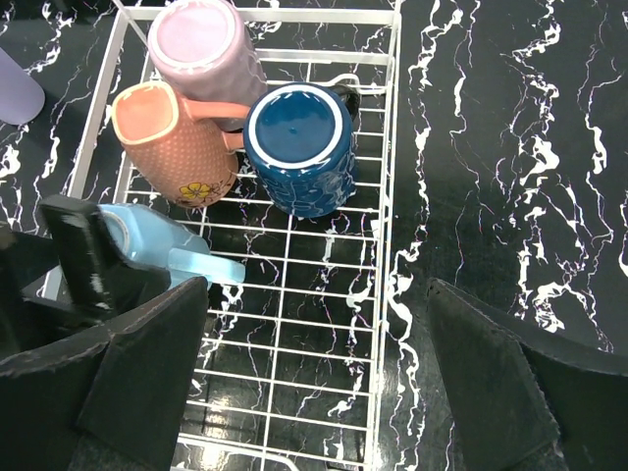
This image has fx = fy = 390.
Operator: If the salmon pink cup at pixel 172,142 were nudged slightly to the left from the camera's view, would the salmon pink cup at pixel 172,142 and the dark blue mug at pixel 299,147 end up further apart or closer together?
(1) closer together
(2) further apart
Robot: 2
Operator: To place a cup beside the mauve cup at pixel 201,44 on the side away from the dark blue mug at pixel 299,147, should it go left or right of the mauve cup at pixel 201,44 in the image?
(1) left
(2) right
Robot: 1
